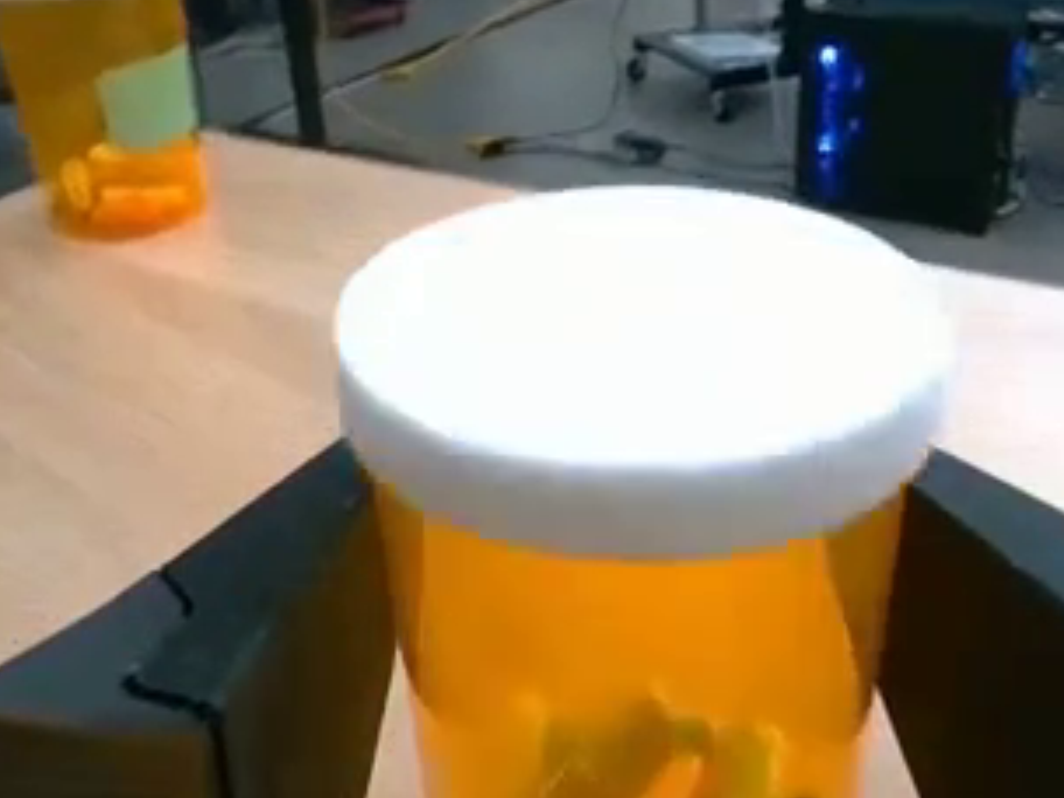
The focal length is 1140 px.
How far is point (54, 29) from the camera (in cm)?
23.9
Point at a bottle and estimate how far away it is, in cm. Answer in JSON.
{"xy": [645, 533], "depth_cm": 6.8}
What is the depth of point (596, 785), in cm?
7.8
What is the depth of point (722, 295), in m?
0.08
